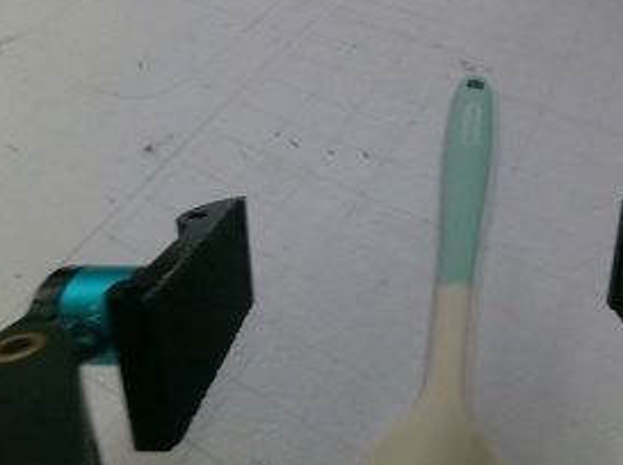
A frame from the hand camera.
A gripper closing on the mint-green handle at x=473, y=105 needs an opening of about 1.7 centimeters.
